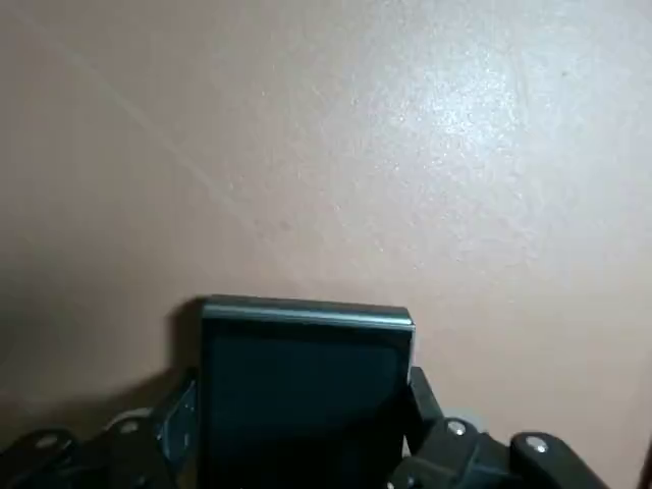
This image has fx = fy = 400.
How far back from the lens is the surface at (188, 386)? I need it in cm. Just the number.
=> 12.7
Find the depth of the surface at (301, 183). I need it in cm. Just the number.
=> 14.2
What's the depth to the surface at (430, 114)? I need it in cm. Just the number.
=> 13.8
